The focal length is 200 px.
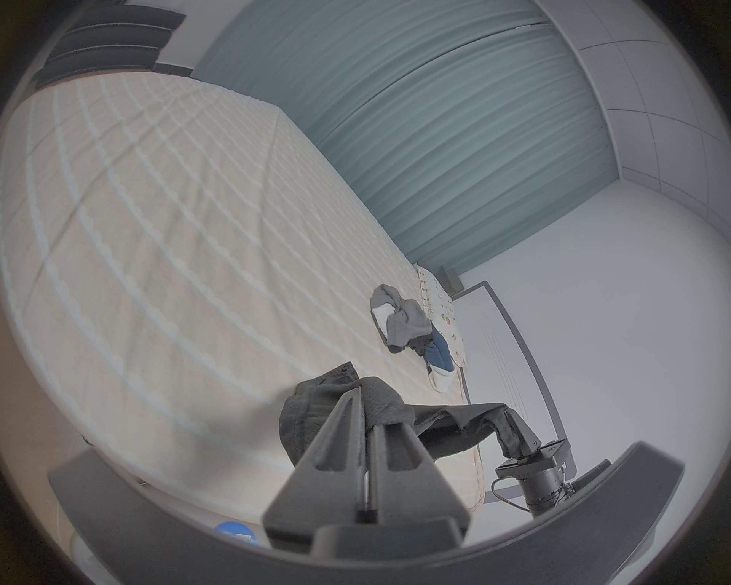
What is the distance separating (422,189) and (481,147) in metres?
0.596

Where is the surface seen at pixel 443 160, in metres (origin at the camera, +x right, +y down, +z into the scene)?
(0.603, -1.009, 1.273)

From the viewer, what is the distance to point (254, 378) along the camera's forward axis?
0.241 meters

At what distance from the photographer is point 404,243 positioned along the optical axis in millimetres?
1731

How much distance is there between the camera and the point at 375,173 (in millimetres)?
1400

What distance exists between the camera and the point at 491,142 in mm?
1119

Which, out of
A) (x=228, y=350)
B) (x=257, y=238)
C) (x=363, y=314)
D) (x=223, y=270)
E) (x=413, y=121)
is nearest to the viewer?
(x=228, y=350)

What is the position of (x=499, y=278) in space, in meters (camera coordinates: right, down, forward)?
(1.138, -0.113, 1.466)

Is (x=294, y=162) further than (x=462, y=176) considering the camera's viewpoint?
No

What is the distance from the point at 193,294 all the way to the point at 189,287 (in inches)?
0.50

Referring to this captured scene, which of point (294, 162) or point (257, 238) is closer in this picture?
point (257, 238)

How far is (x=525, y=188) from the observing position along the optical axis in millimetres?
1276

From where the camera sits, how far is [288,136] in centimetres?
77.7

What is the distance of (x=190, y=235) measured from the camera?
241 mm

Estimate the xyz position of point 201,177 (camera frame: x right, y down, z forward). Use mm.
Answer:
(-328, -231, 292)

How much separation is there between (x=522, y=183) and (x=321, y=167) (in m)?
1.611

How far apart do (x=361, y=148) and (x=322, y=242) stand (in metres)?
1.197

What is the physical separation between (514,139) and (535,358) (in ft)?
5.256

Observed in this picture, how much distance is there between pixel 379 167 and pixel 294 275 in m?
1.362

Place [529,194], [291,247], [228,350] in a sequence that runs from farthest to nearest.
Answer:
[529,194] → [291,247] → [228,350]

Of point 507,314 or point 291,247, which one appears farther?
point 507,314

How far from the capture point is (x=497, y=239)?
5.245ft

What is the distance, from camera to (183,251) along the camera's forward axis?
0.224 m
